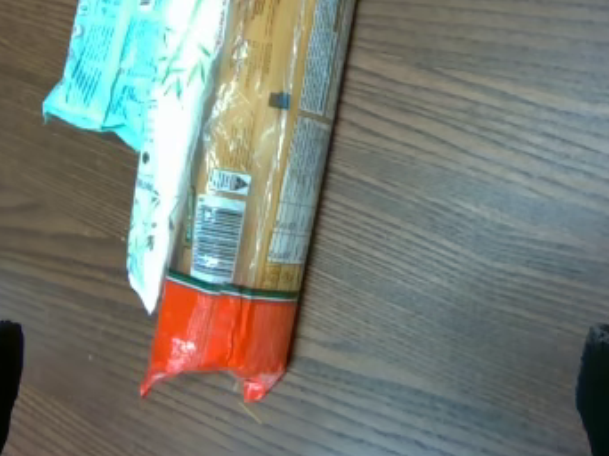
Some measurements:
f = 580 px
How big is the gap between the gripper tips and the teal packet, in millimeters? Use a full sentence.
Distance from the claw tips to the teal packet is estimated at 320 mm.
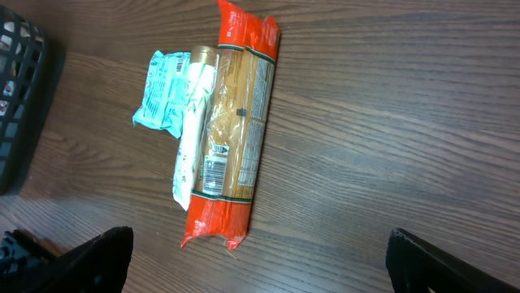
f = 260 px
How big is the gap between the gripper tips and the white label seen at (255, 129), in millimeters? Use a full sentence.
Distance from the claw tips to the white label seen at (255, 129) is estimated at 242 mm.
